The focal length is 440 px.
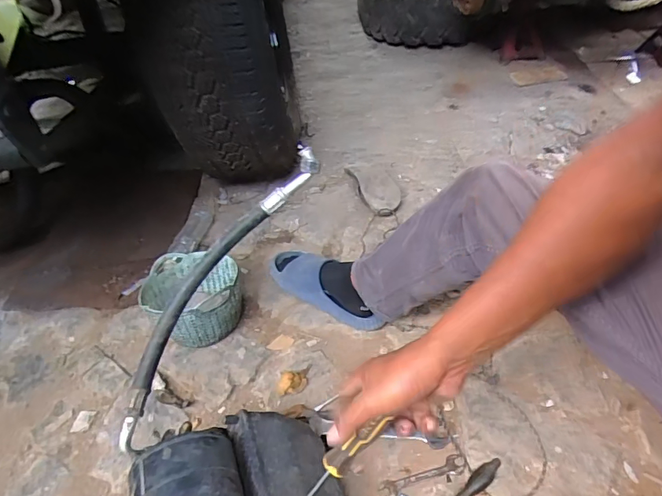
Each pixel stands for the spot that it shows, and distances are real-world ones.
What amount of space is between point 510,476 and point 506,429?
2.76 inches

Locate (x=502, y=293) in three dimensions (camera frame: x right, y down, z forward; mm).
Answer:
(147, 39, 369)

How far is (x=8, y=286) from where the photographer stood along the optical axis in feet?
3.697

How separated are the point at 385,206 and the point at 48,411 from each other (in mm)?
836

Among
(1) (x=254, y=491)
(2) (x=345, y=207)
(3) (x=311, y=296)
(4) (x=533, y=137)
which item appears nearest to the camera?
(1) (x=254, y=491)

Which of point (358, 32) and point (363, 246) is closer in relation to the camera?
point (363, 246)

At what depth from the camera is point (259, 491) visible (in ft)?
1.800

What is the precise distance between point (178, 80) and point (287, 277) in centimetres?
44.5

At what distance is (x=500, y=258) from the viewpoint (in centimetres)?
37.9

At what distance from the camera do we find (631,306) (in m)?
0.421

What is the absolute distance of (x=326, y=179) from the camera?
1.334m

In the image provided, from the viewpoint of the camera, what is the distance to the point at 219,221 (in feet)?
3.958

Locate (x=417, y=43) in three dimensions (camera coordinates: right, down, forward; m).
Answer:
(0.380, -0.897, 1.911)

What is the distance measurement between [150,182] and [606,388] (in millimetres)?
1271

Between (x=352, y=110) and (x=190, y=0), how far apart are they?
86.5 cm

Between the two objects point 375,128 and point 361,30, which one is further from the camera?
point 361,30

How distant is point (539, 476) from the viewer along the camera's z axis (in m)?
0.668

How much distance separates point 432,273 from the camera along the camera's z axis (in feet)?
2.229

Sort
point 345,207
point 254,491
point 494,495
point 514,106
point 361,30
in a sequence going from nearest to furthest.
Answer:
1. point 254,491
2. point 494,495
3. point 345,207
4. point 514,106
5. point 361,30

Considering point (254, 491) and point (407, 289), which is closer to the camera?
point (254, 491)

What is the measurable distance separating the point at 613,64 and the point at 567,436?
1571mm

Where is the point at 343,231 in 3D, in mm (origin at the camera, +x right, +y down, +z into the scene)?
(34, -42, 1136)

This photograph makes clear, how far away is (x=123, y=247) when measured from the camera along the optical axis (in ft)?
3.790
